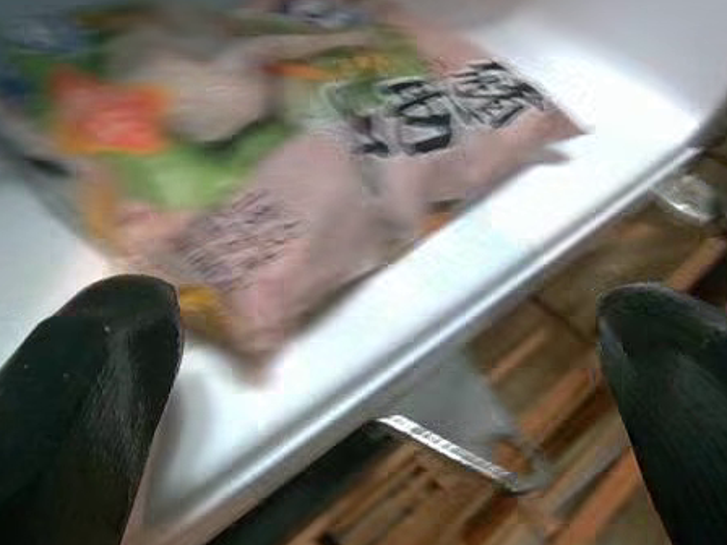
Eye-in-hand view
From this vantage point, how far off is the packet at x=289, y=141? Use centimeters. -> 15.2 centimeters, roughly.
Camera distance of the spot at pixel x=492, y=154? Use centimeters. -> The camera is 18.3 centimeters from the spot at pixel x=492, y=154.
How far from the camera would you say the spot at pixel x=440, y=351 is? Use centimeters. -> 16.6 centimeters or so.
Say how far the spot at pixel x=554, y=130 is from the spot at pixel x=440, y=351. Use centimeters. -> About 8.1 centimeters, straight-line.
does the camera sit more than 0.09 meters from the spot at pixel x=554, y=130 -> yes
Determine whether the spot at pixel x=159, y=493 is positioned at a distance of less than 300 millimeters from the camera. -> yes
